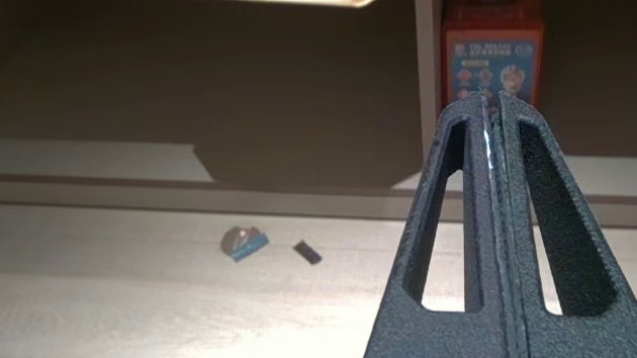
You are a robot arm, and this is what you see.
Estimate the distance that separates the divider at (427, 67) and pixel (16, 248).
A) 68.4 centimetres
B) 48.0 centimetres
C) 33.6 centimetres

A

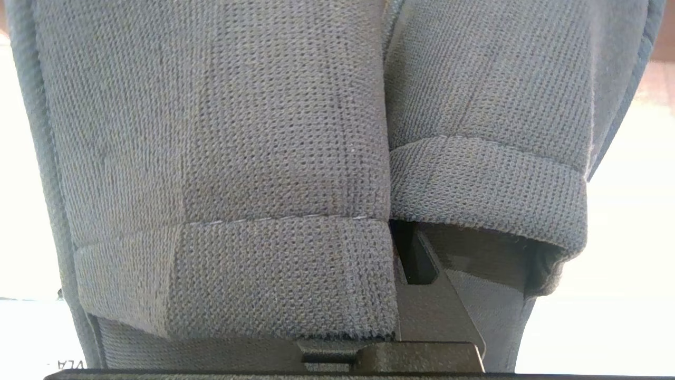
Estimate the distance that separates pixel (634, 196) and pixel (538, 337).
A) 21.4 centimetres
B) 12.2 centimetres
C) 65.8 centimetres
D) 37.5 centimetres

D

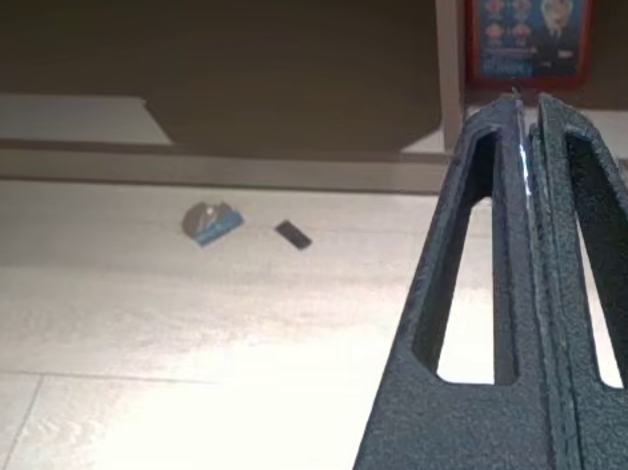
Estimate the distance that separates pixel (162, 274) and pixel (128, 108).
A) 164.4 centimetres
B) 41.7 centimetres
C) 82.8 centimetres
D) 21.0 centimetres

D

